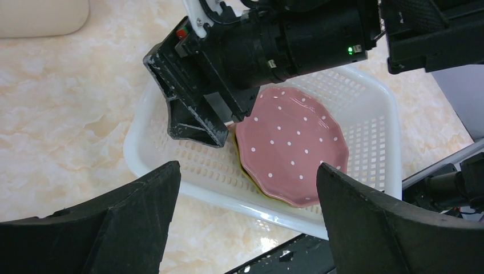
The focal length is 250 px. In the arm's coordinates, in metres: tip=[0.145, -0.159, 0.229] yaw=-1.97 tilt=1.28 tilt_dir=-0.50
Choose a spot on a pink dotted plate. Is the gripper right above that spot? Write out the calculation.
Pink dotted plate: at (289, 135)
Going straight down, the gripper lands at: (209, 197)
Offset right in the picture ≈ 0.136 m
Offset up in the picture ≈ 0.113 m
Picture right, in the arm's axes = (cos(yaw), sin(yaw)) = (cos(-1.97), sin(-1.97)) = (-0.389, -0.921)
Picture up, in the arm's axes = (-sin(yaw), cos(yaw)) = (0.921, -0.389)
Move = offset right × picture right + offset up × picture up = 0.136 × (-0.389, -0.921) + 0.113 × (0.921, -0.389) = (0.051, -0.169) m
Goal = tip + move = (0.145, -0.159) + (0.051, -0.169) = (0.196, -0.328) m
Length of the move = √(0.051² + (-0.169)²) = 0.177 m
Lined up (within 0.02 m)? 0.177 ≥ 0.02, so no
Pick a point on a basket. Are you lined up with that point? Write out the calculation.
Basket: at (353, 95)
Going straight down, the gripper lands at: (209, 197)
Offset right in the picture ≈ 0.242 m
Offset up in the picture ≈ 0.186 m
Picture right, in the arm's axes = (cos(yaw), sin(yaw)) = (cos(-1.97), sin(-1.97)) = (-0.389, -0.921)
Picture up, in the arm's axes = (-sin(yaw), cos(yaw)) = (0.921, -0.389)
Move = offset right × picture right + offset up × picture up = 0.242 × (-0.389, -0.921) + 0.186 × (0.921, -0.389) = (0.077, -0.295) m
Goal = tip + move = (0.145, -0.159) + (0.077, -0.295) = (0.222, -0.454) m
Length of the move = √(0.077² + (-0.295)²) = 0.305 m
Lined up (within 0.02 m)? 0.305 ≥ 0.02, so no
